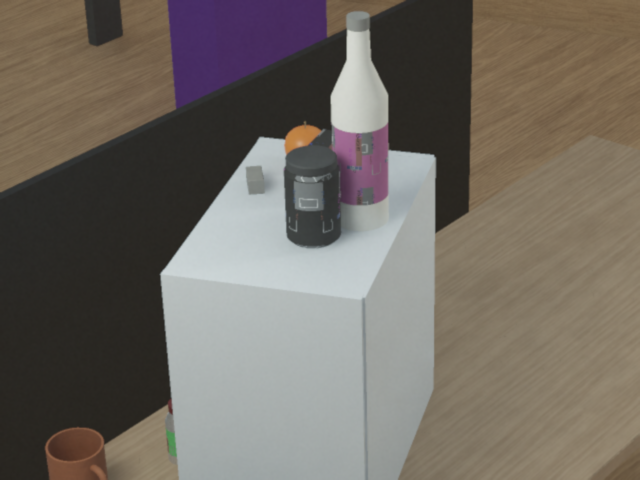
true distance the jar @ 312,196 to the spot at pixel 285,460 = 0.38 m
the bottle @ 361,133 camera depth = 2.14 m
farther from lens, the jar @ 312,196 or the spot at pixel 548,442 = the spot at pixel 548,442
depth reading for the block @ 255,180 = 2.30 m
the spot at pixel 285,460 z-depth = 2.22 m
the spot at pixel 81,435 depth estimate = 2.38 m
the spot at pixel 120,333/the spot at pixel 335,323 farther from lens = the spot at pixel 120,333
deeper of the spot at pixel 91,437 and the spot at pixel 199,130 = the spot at pixel 199,130
